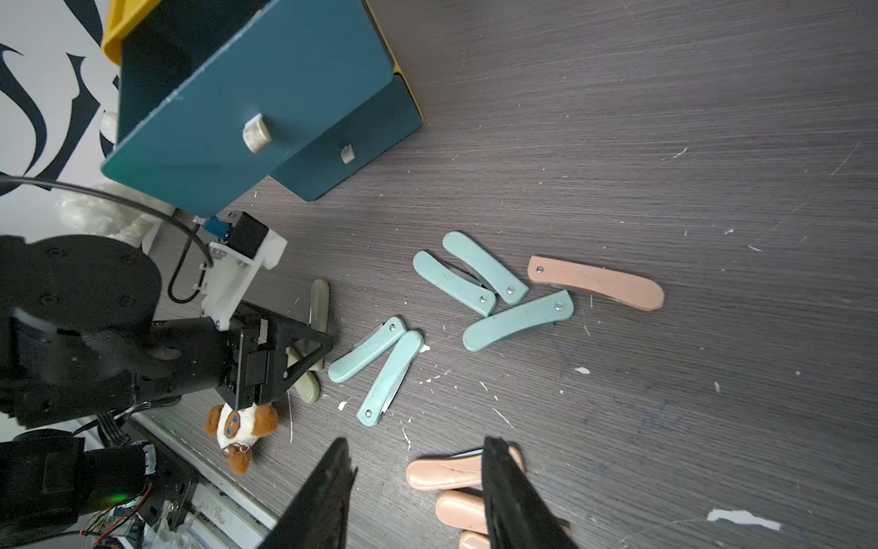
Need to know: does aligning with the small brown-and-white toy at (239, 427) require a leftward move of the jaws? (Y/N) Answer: Y.
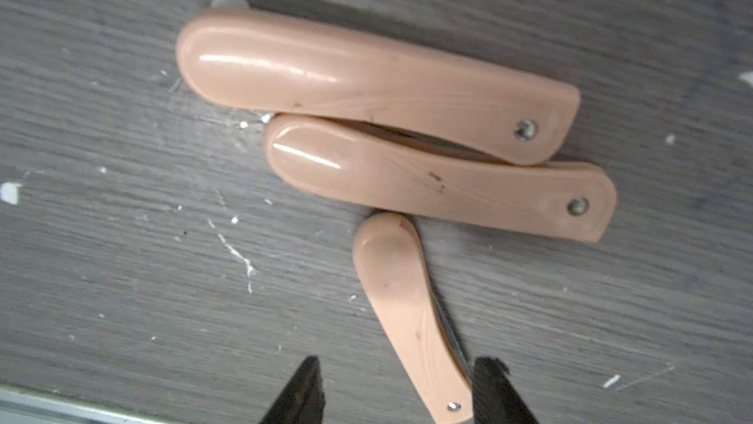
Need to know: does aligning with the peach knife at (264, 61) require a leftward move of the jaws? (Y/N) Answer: Y.
